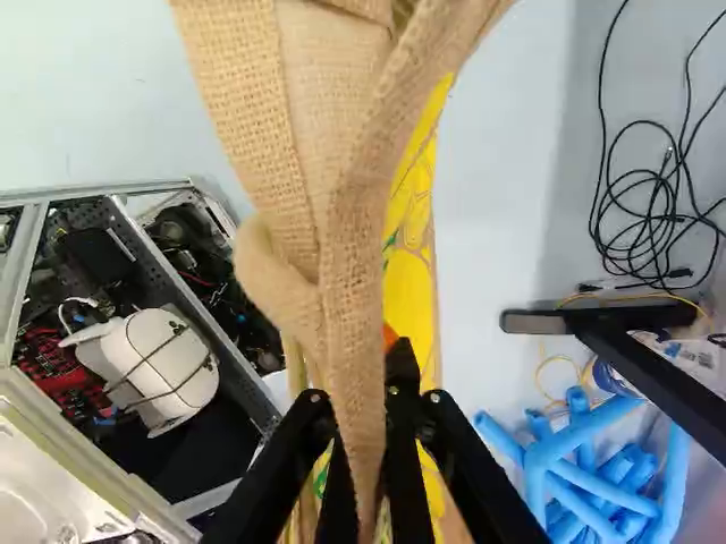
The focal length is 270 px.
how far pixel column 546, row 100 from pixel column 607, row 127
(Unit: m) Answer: Close to 0.170 metres.
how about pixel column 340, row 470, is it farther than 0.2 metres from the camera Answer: no
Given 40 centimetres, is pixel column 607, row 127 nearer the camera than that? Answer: no
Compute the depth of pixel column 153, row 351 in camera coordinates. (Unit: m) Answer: Roughly 0.349 metres.
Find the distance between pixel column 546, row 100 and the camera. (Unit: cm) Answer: Close to 61.8 centimetres.
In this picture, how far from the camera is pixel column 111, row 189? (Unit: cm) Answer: About 39.8 centimetres from the camera.
